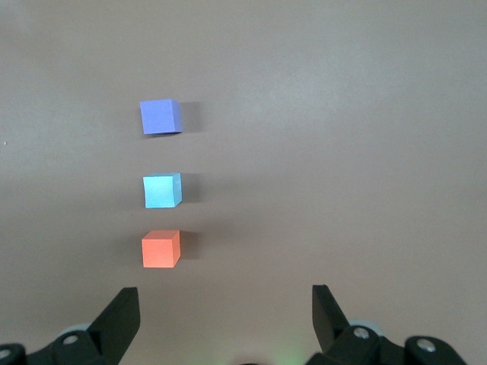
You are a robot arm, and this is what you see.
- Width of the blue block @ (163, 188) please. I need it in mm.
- The blue block @ (163, 188): about 71 millimetres.
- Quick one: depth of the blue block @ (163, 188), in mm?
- 560 millimetres or so.
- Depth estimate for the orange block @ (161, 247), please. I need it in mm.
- I'd say 587 millimetres.
